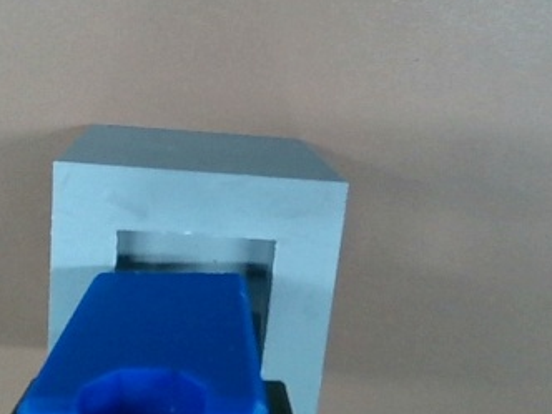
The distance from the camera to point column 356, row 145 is 27.9 cm.
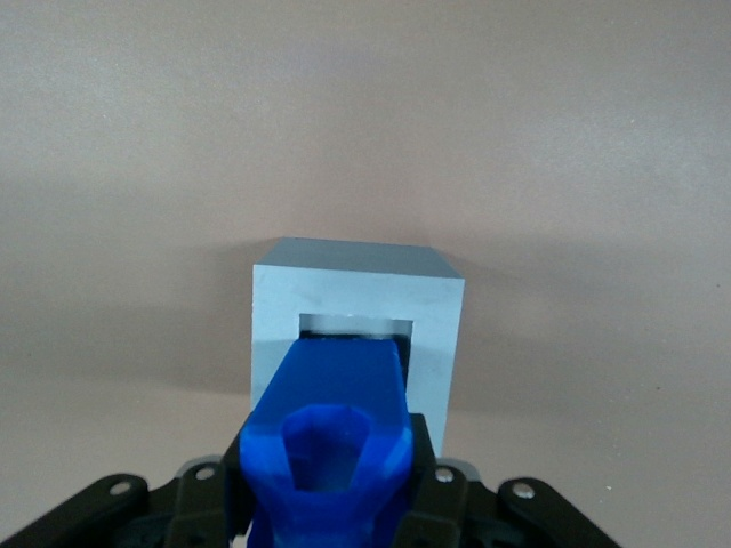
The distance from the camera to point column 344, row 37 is 23.6 cm.
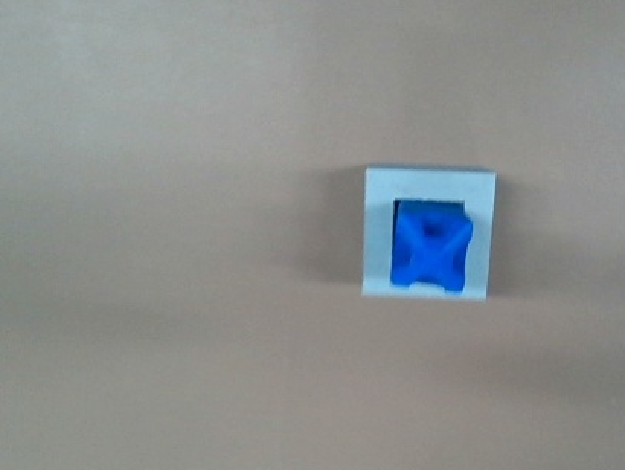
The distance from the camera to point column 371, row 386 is 51.9 cm.
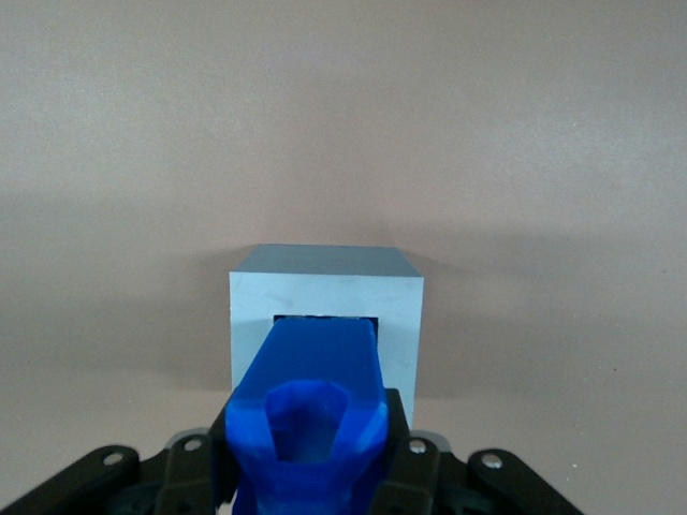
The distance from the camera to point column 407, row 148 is 25.9 cm.
